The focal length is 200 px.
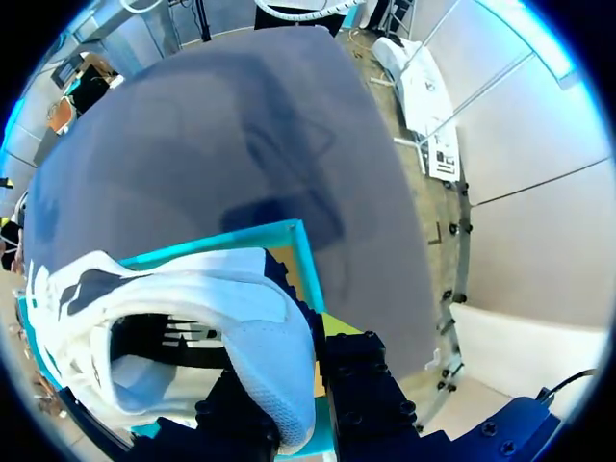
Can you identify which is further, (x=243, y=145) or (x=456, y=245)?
(x=456, y=245)

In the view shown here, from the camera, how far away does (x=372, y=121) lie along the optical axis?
0.35 m

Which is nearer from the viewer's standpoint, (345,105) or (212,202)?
(212,202)

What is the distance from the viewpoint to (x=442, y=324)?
1.13 meters

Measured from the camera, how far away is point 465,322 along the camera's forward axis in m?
0.88

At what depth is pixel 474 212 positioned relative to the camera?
42.31 inches

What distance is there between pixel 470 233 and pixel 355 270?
1382 mm

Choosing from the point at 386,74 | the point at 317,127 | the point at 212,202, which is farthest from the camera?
the point at 386,74

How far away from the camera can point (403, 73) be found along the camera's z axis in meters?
1.05

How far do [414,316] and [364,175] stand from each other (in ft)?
0.91

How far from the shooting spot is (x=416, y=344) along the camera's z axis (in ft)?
1.04

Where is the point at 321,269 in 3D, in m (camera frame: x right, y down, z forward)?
(0.024, 0.053, 0.315)

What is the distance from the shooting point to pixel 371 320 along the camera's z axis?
314 millimetres

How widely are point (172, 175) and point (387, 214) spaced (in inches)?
15.54

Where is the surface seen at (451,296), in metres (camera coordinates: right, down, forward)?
(1.052, 0.441, 1.150)

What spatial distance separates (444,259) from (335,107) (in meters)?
1.29

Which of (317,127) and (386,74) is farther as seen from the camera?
(386,74)

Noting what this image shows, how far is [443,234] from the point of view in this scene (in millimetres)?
1189

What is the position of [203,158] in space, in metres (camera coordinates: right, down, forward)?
(-0.184, -0.139, 0.313)

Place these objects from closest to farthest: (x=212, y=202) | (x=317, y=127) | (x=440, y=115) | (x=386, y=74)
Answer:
(x=212, y=202) → (x=317, y=127) → (x=440, y=115) → (x=386, y=74)

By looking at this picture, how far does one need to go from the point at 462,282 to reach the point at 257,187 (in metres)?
1.57

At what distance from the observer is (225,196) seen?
311 mm

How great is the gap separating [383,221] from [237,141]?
0.29 m
